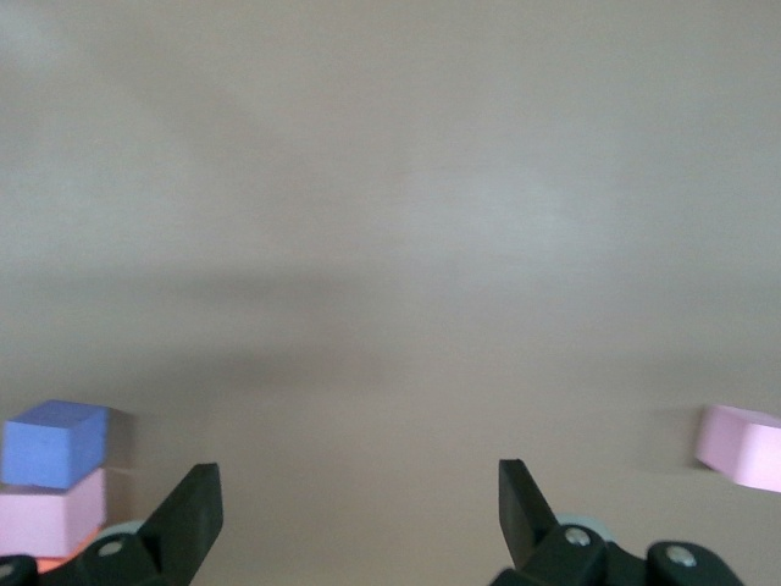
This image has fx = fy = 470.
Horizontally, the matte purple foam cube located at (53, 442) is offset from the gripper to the left.
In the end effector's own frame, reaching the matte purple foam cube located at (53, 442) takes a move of 29.6 cm to the left, 10.4 cm down and 25.3 cm forward.
